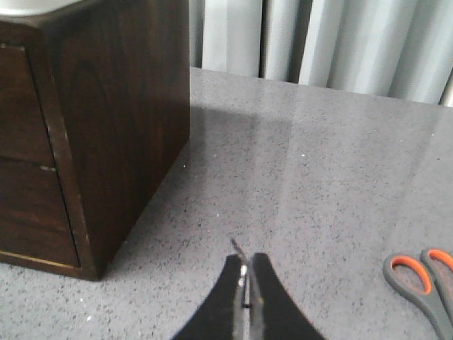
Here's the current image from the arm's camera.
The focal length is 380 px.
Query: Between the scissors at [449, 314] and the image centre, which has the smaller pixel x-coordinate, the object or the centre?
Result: the centre
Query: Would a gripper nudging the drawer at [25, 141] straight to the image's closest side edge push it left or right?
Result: left
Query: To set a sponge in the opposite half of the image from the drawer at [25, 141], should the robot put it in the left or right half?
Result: right
